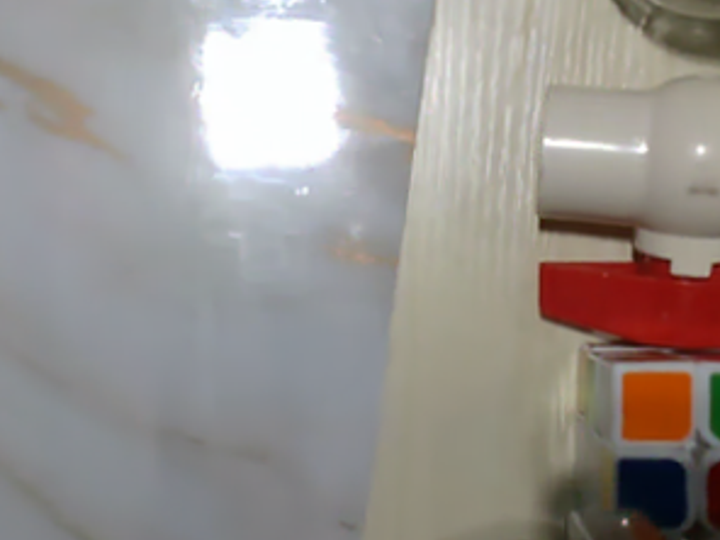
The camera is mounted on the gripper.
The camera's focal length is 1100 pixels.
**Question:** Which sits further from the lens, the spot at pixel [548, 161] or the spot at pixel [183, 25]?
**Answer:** spot at pixel [183, 25]

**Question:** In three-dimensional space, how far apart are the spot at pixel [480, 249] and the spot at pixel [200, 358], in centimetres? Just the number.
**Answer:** 16.9

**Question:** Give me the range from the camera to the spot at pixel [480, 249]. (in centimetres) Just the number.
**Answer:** 28.9

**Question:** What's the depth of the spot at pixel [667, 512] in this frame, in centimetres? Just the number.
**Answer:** 23.1

